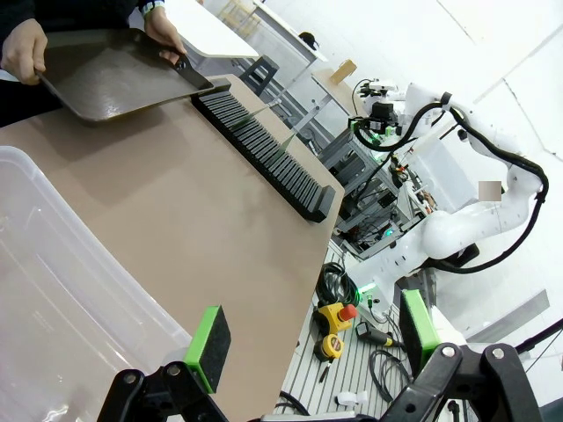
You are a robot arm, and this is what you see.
Query: Find the depth of the tub located at (x=53, y=291). Reply in plain English.
Result: Looks like 29.9 centimetres.
Query: I'd like to know which is nearer the camera: the spot at (x=258, y=28) or the spot at (x=167, y=214). Reply in plain English.
Result: The spot at (x=167, y=214) sits closer.
Query: What distance separates the spot at (x=13, y=235) from the camera? Reply in plain English.
Result: Estimated at 29.1 centimetres.
Query: Say the depth of the spot at (x=468, y=168). Reply in plain English.
Result: Its depth is about 350.1 centimetres.
Query: Please report how much more distance separates the camera from the spot at (x=322, y=59) than from the spot at (x=200, y=194). Reply in plain English.
Result: Just about 247.7 centimetres.
Query: Distance between the tub located at (x=53, y=291) and the spot at (x=468, y=168) please
Reply in plain English.
Result: My estimate is 418.9 centimetres.
Query: Report the depth value at the spot at (x=274, y=144). Reply in plain English.
Result: That's 92.8 centimetres.
